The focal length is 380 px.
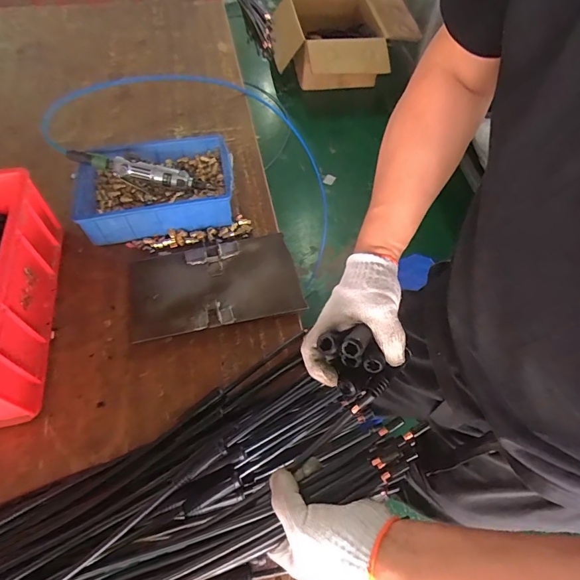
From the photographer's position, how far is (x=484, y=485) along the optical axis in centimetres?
48.7

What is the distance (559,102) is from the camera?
22.5 centimetres

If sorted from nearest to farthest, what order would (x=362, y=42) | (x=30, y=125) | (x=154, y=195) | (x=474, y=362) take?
(x=474, y=362)
(x=154, y=195)
(x=30, y=125)
(x=362, y=42)

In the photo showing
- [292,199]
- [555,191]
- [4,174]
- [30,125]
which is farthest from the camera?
[292,199]

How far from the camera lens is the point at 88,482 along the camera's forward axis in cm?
50.4

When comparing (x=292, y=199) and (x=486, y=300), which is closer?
(x=486, y=300)

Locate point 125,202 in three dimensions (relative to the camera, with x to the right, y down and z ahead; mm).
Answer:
(-344, -184, 793)

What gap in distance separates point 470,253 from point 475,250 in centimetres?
1.1

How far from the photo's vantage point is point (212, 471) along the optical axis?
1.541 ft

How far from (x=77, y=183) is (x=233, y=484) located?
694mm

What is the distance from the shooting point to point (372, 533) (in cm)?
32.5

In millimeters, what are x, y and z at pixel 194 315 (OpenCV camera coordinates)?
(-166, 44, 657)

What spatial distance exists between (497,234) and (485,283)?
4.1 cm

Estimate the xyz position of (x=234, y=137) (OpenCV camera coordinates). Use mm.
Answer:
(-140, -384, 954)

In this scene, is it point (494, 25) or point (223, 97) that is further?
point (223, 97)

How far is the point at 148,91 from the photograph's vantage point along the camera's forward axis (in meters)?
1.007

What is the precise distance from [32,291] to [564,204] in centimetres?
73.5

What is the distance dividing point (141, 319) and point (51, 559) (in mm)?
339

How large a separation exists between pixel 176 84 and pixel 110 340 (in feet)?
2.396

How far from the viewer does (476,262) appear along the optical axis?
31.6cm

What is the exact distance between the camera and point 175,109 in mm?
1015

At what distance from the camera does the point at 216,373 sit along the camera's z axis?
24.30 inches
